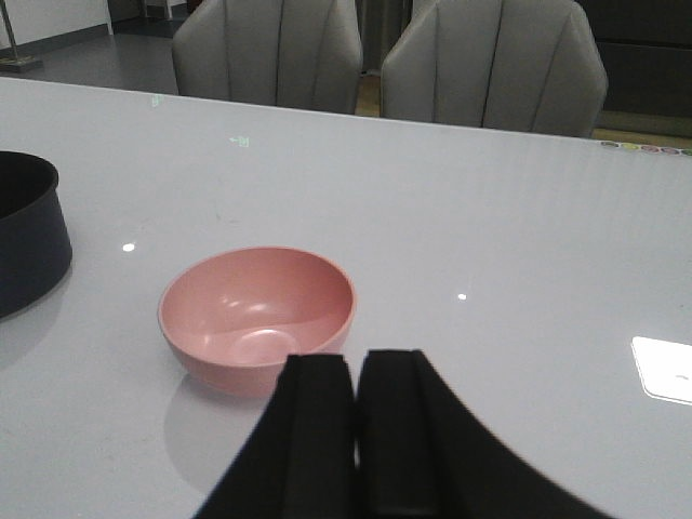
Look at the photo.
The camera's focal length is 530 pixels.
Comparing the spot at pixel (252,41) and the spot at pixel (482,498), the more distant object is the spot at pixel (252,41).
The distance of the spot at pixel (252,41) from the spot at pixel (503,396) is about 1.19 meters.
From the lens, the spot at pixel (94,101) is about 0.91 meters away.
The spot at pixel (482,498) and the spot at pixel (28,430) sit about 0.36 meters from each other.
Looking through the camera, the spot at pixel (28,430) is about 0.34 meters away.
